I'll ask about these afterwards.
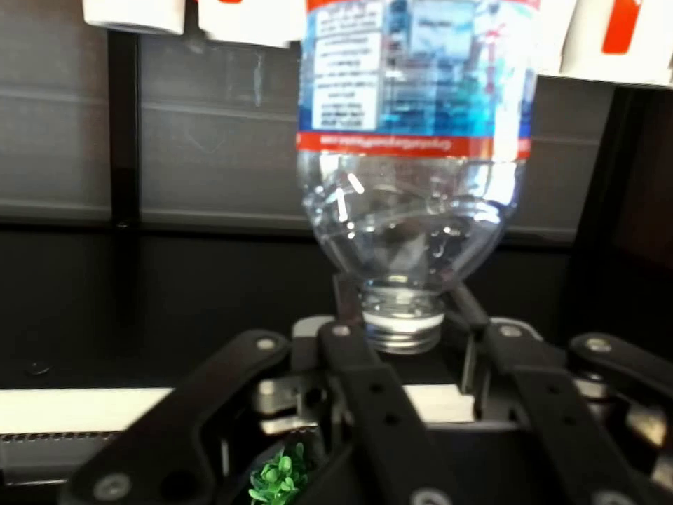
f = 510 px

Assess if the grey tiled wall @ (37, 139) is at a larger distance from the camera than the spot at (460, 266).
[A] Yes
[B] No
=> A
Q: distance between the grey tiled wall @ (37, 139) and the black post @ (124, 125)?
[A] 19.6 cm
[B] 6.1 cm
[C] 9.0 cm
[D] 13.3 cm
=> C
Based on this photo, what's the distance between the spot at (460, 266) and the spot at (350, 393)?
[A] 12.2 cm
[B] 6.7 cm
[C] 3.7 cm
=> B
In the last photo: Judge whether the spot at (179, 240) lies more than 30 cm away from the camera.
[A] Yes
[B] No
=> A
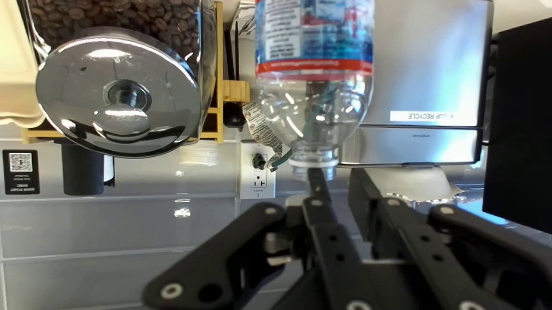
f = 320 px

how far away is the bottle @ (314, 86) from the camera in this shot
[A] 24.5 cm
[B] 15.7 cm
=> B
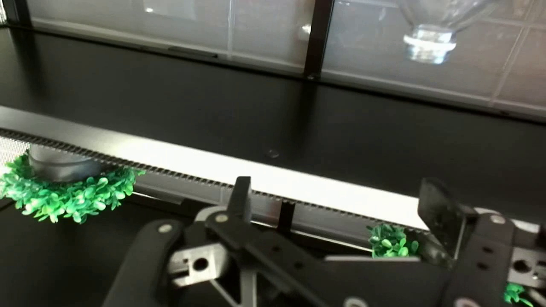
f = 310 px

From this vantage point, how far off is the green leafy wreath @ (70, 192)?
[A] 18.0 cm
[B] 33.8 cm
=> B
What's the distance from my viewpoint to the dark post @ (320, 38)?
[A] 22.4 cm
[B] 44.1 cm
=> B
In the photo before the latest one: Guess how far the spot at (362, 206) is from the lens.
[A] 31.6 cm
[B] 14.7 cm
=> B
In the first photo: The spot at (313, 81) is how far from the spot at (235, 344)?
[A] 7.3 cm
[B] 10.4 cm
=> A
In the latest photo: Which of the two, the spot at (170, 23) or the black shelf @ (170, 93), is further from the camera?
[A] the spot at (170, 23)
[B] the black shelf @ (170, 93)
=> A
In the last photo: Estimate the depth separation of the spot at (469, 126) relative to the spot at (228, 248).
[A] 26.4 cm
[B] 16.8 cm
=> A
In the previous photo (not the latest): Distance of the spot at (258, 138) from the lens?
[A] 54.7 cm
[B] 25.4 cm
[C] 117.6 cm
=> A
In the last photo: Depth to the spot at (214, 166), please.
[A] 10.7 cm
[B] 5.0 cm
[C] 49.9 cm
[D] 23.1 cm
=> D
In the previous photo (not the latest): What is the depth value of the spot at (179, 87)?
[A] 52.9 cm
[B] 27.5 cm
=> B
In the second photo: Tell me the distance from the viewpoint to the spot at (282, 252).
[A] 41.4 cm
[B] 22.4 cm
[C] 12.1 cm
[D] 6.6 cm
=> C
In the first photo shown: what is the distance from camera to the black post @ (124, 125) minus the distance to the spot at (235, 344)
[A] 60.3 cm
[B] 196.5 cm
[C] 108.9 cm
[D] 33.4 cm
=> D
